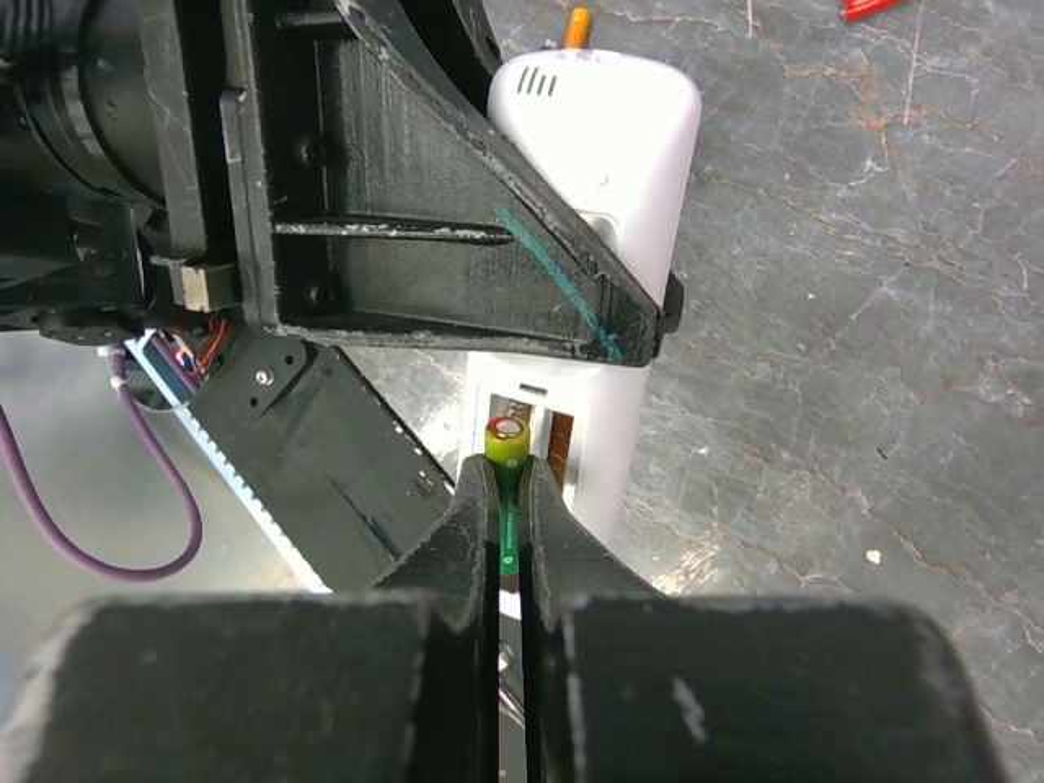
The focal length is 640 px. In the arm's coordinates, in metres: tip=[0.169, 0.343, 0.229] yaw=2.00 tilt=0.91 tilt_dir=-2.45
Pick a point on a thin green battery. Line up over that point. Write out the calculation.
Thin green battery: pixel (506, 431)
Going straight down, the gripper lands at: (636, 419)
Offset right in the picture ≈ 0.003 m
Offset up in the picture ≈ 0.010 m
Picture right, in the arm's axes = (cos(yaw), sin(yaw)) = (cos(2.00), sin(2.00)) = (-0.416, 0.909)
Picture up, in the arm's axes = (-sin(yaw), cos(yaw)) = (-0.909, -0.416)
Move = offset right × picture right + offset up × picture up = 0.003 × (-0.416, 0.909) + 0.010 × (-0.909, -0.416) = (-0.010, -0.001) m
Target = tip + move = (0.169, 0.343) + (-0.010, -0.001) = (0.159, 0.342) m
Length of the move = √((-0.010)² + (-0.001)²) = 0.010 m
Already lined up (within 0.02 m)? 0.010 < 0.02, so yes
